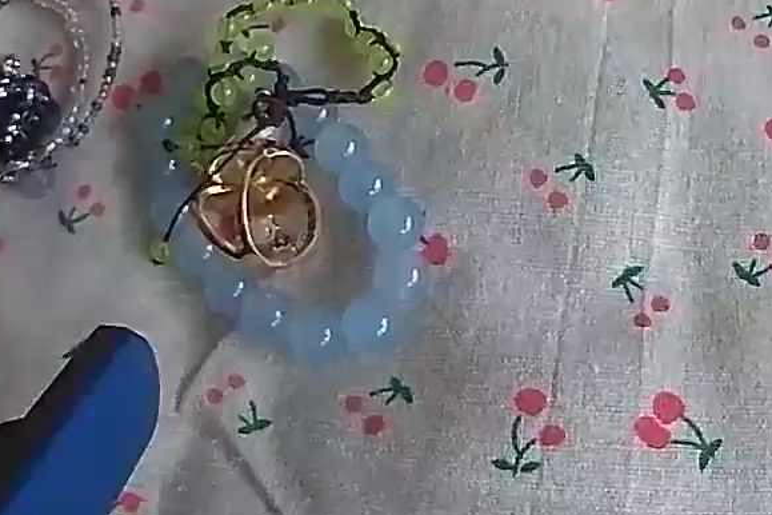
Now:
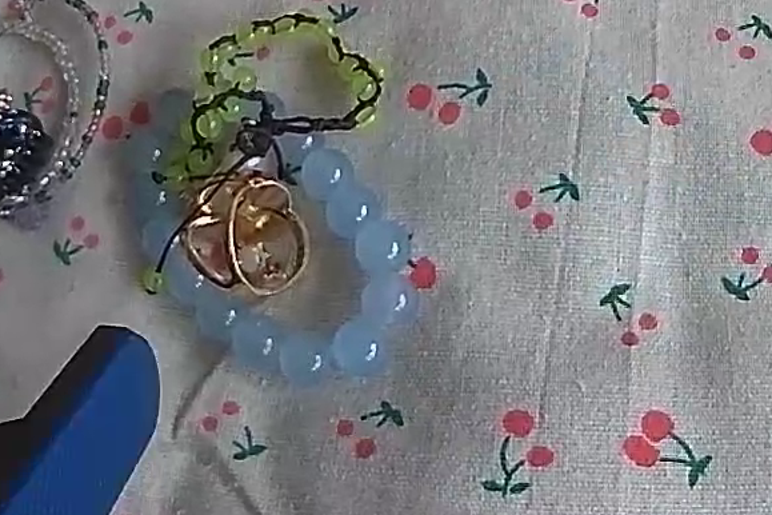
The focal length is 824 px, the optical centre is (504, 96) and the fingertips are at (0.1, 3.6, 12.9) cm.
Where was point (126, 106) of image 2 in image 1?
[136, 75]
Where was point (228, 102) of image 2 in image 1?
[244, 70]
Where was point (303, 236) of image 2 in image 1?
[315, 209]
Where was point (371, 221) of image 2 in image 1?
[384, 196]
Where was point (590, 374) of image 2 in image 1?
[602, 355]
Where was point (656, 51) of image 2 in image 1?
[673, 37]
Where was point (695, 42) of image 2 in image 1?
[711, 30]
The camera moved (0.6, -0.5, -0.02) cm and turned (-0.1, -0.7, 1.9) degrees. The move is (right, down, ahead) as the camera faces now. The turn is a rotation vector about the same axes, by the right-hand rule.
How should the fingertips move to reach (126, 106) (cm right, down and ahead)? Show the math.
Same point in image 1: (136, 75)
Lens distortion: too large to triangulate
Estimated depth ≈ 18.9 cm
Right of the camera ≈ -9.4 cm
Down from the camera ≈ 0.2 cm
From the fingertips = (right, down, depth) - fingertips = (-9.4, 0.2, 18.9) - (0.1, 3.6, 12.9) = (-9.5, -3.4, 6.0) cm
Would closing now pinch that exact spot? no
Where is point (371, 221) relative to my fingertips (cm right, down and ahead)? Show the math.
Same point in image 1: (384, 196)
Lens distortion: small
Without the rotation = (384, 196) rotated by (0.1, 0.7, -1.9) degrees = (398, 198)
Shift in x = 398 - 371 = 27 px
Pixels from centre = 398 - 504 = -106 px
Depth = (focal length · move right - pixels from centre · move ahead) / shift = (824 · 0.6 - (-106) · (-0.02)) / 27 = (494.4 - 2.12) / 27 = 492.28 / 27 = 18.2 cm
Right of the camera = (x - centre x) · depth / focal length = (371 - 504) · 18.2 / 824 = -2.9 cm
Down from the camera = (y - centre y) · depth / focal length = (221 - 96) · 18.2 / 824 = 2.8 cm
From the fingertips = (right, down, depth) - fingertips = (-2.9, 2.8, 18.2) - (0.1, 3.6, 12.9) = (-3.0, -0.8, 5.3) cm
Would closing now pinch that exact spot? no
